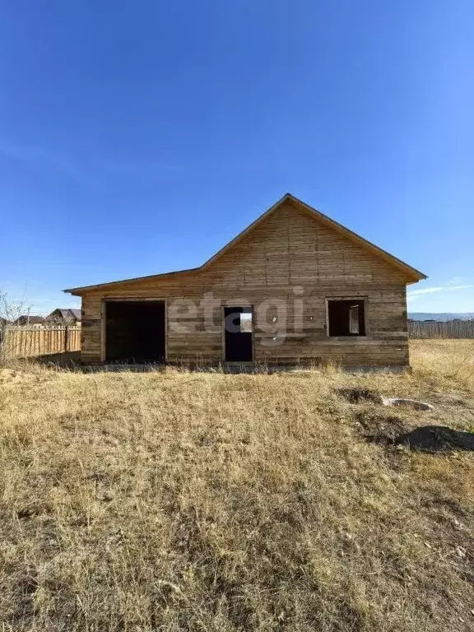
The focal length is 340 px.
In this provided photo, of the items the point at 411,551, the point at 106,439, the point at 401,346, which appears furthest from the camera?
the point at 401,346

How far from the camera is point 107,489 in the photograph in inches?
148

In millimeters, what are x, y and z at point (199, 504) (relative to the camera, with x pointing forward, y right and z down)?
(3438, -382, 1928)

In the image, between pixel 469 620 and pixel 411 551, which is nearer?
pixel 469 620

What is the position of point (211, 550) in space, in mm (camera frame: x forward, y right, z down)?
(2777, -207, 1938)

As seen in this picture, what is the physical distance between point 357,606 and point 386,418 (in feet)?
15.6

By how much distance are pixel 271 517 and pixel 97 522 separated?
64.7 inches

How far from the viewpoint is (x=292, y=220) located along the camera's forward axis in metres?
13.3

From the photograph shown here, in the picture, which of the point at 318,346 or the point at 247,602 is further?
the point at 318,346

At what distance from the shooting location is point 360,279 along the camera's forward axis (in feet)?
42.3

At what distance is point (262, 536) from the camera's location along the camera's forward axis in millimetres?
2980

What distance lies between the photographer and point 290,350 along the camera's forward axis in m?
13.0

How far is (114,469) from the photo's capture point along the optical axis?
422 centimetres

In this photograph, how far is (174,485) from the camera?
12.5 ft

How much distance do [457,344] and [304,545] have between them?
27424 mm

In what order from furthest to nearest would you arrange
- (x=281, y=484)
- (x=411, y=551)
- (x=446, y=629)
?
(x=281, y=484)
(x=411, y=551)
(x=446, y=629)

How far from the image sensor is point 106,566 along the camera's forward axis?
2.60m

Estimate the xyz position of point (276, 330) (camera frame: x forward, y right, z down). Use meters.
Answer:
(13.09, 1.55, 0.56)

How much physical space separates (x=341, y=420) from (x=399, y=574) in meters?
3.97

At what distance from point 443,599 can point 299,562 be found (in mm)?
1010

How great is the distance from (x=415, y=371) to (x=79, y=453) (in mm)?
11769

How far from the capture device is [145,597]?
2.30m

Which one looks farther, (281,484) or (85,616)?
(281,484)
